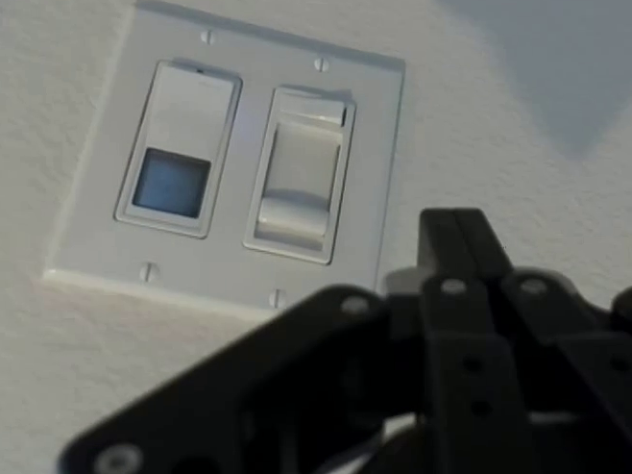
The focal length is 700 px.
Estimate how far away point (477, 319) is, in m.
0.116
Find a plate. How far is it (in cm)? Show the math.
Location: (245, 149)
Edges: (88, 137), (387, 202)
Apparent size = sqrt((387 - 88)^2 + (202 - 137)^2) = 306 px
Actual size ≈ 11.5 cm
Distance from the camera = focal length * actual size / apparent size = 700 * 11.5 / 306 = 26.3 cm
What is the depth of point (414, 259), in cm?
27.1
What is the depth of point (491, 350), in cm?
10.1
